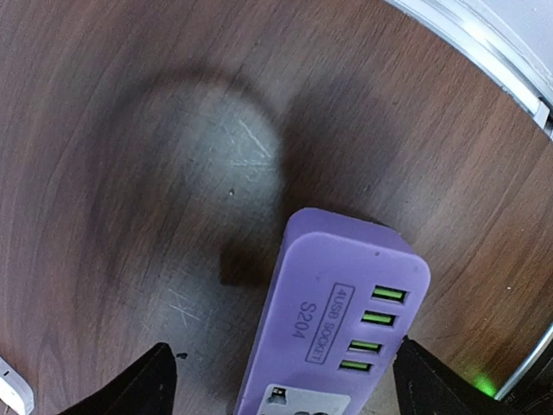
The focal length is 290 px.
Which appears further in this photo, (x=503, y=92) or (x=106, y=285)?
(x=106, y=285)

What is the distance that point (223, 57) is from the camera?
101 mm

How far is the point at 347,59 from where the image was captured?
3.93 inches

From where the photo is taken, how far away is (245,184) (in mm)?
111

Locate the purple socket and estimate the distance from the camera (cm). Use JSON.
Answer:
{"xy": [337, 320], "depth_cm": 8.7}

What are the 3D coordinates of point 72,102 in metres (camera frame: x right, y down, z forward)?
(-0.097, -0.048, 0.106)

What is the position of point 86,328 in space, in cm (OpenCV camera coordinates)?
(-10.9, 6.9, 13.0)

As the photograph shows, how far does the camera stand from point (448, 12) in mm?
91

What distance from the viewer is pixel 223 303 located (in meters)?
0.12

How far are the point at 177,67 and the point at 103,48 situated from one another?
41 millimetres

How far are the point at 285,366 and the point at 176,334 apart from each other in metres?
0.06

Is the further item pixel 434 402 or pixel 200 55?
pixel 200 55

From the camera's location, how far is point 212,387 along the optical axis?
13.3 centimetres

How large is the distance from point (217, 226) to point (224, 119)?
4.2 cm

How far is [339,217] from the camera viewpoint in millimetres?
105

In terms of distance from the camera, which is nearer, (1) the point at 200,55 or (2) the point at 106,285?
(1) the point at 200,55

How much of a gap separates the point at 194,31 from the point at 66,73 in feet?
0.22

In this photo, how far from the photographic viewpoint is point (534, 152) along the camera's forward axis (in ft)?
0.34
